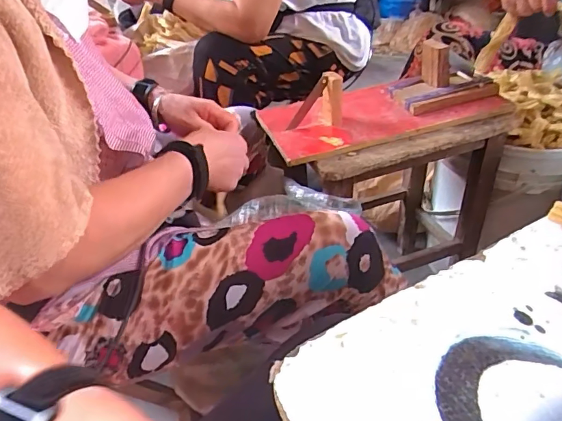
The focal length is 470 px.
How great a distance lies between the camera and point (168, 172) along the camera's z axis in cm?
47.8

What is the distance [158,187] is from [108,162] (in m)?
0.115

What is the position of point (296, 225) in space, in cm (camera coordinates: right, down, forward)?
(1.8, 1.8, 56.3)

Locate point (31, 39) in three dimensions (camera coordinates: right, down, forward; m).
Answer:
(-0.210, -0.143, 0.394)

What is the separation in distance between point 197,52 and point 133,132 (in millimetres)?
686

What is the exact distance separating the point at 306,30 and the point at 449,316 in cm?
97.5

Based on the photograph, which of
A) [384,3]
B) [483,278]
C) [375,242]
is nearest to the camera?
[483,278]

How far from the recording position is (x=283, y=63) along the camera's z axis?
1157mm

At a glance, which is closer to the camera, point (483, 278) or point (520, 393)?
point (520, 393)

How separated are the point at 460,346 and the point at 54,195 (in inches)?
12.50

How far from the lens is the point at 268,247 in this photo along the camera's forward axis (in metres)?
0.538

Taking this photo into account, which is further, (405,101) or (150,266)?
(405,101)

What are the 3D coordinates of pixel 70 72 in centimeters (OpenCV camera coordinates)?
(-19.9, -13.0, 44.4)

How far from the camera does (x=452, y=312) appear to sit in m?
0.361

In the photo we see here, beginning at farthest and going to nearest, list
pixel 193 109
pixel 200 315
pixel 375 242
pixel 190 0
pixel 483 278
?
pixel 190 0, pixel 193 109, pixel 375 242, pixel 200 315, pixel 483 278

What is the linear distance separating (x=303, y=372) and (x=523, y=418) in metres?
0.141

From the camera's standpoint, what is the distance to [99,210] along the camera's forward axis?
409 mm

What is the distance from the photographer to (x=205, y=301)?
0.516 metres

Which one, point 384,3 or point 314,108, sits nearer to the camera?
point 314,108

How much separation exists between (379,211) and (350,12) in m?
0.517

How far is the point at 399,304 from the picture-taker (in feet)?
1.215

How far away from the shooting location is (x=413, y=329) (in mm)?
352

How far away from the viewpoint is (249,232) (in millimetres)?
554
